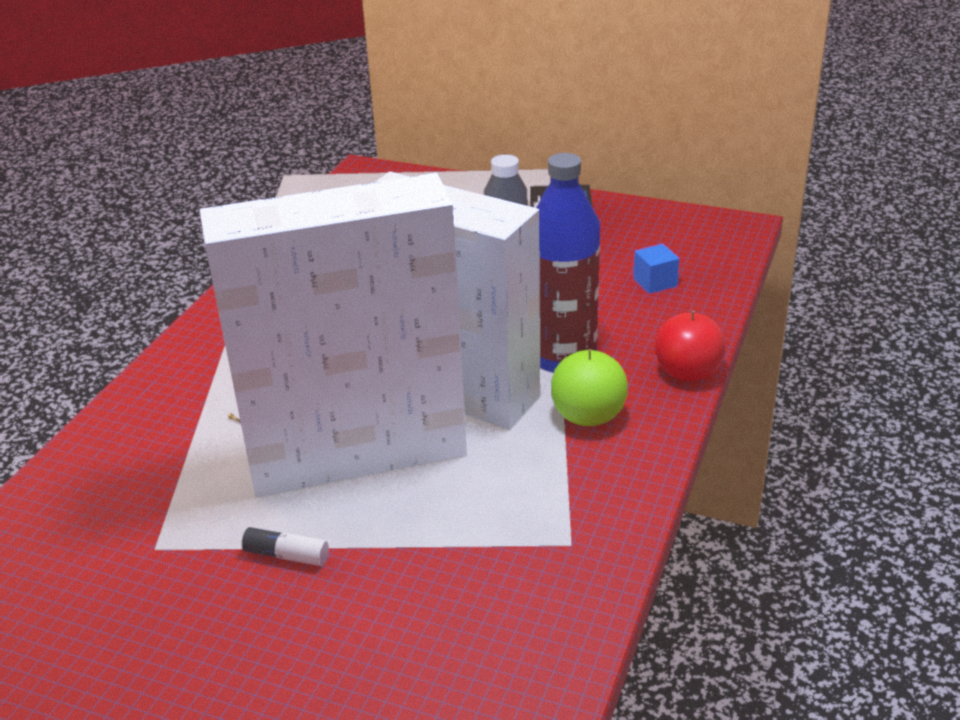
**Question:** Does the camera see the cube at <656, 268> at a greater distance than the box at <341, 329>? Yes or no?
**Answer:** yes

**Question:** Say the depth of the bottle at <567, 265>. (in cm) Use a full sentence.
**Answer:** Relative to the camera, the bottle at <567, 265> sits at a depth of 110.4 cm.

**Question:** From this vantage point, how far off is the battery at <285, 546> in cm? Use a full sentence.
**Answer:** The battery at <285, 546> sits 96.7 cm from the camera.

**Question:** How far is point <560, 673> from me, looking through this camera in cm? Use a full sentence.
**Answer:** The camera sees point <560, 673> at a depth of 87.4 cm.

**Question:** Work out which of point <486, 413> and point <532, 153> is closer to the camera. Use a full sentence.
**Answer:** Out of point <486, 413> and point <532, 153>, closest to the camera is point <486, 413>.

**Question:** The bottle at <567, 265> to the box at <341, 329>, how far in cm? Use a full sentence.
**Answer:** The segment joining the bottle at <567, 265> and the box at <341, 329> has a length of 24.7 cm.

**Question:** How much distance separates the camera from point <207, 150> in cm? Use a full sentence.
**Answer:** The camera is separated from point <207, 150> by 305.7 cm.

